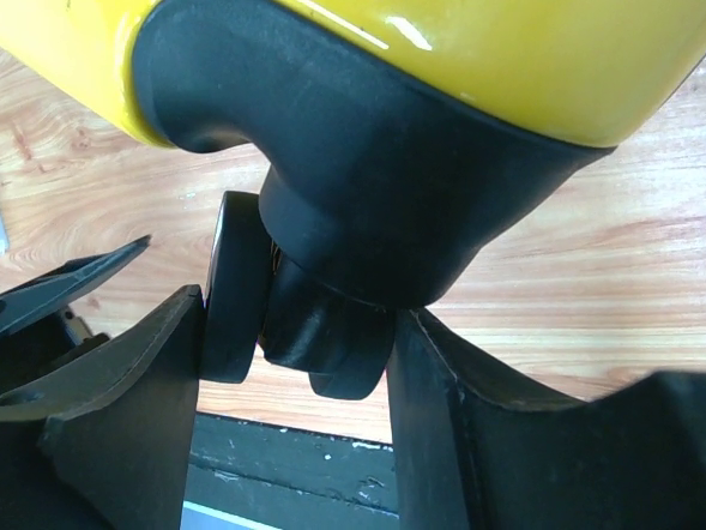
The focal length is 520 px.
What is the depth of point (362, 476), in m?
0.416
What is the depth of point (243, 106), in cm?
9.2
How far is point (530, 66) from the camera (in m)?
0.073
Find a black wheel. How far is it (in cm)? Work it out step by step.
Location: (242, 242)
Edge pixels: (222, 382), (253, 194)
Apparent size = sqrt((253 - 222)**2 + (382 - 194)**2) = 191 px
Real size ~ 5.0 cm
Distance from the camera = focal length * real size / apparent size = 520 * 5.0 / 191 = 13.6 cm
